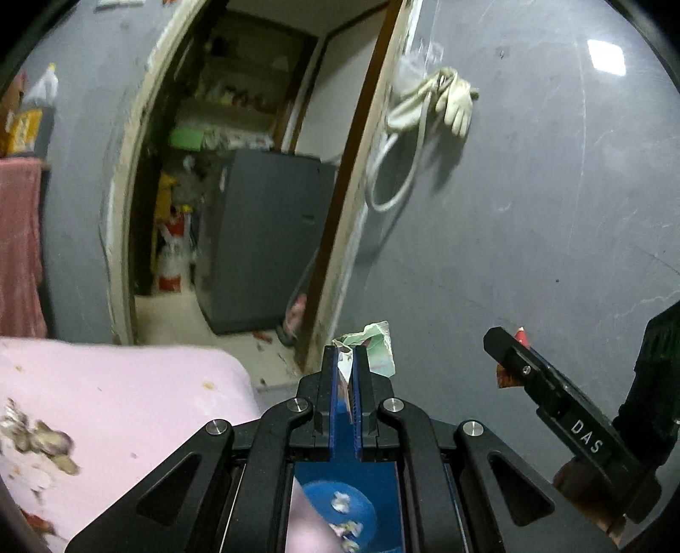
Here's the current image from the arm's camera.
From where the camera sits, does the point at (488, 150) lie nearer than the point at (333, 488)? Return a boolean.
False
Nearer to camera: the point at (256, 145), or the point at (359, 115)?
The point at (359, 115)
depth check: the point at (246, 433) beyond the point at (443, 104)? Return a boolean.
False
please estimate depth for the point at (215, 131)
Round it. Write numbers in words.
One hundred forty-five centimetres
